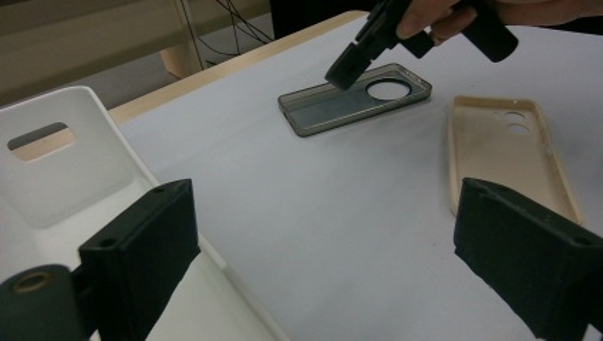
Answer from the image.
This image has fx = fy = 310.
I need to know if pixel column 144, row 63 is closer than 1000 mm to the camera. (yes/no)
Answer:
No.
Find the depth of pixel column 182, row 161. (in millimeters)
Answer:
311 mm.
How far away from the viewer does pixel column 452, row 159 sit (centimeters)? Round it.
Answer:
27 cm.
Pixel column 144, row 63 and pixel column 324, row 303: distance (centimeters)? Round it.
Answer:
258 cm.
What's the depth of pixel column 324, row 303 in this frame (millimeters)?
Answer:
193 mm.
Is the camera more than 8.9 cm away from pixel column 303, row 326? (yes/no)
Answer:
Yes.
